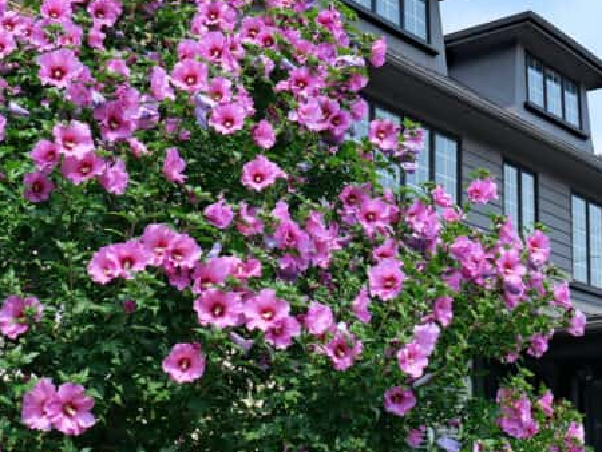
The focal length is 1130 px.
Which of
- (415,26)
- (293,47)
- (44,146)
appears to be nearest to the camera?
(44,146)

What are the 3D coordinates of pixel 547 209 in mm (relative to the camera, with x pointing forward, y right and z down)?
(19628, 4348, -288)

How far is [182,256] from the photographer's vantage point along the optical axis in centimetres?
381

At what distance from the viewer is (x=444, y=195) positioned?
501 cm

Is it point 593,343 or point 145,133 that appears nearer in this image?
point 145,133

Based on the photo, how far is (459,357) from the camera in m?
4.46

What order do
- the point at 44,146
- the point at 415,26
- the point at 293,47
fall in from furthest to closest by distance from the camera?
the point at 415,26 → the point at 293,47 → the point at 44,146

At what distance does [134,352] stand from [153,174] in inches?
27.3

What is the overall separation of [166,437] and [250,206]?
89 centimetres

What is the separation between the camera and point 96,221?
13.2 ft

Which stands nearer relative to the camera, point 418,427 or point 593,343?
point 418,427

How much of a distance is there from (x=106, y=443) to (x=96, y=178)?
0.98 meters

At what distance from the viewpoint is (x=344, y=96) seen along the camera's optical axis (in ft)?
17.2

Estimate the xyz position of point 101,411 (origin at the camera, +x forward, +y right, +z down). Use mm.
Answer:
(3994, -682, 630)

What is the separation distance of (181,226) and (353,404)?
90cm

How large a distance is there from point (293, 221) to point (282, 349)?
23.3 inches

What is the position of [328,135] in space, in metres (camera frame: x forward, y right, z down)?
(4.93, 0.12, -0.40)

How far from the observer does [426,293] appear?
4.33m

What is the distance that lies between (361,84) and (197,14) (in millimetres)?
814

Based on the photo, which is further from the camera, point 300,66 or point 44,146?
point 300,66

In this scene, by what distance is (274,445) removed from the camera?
4.16m

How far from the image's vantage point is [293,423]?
4.03m

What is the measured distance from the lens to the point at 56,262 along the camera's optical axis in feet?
12.7
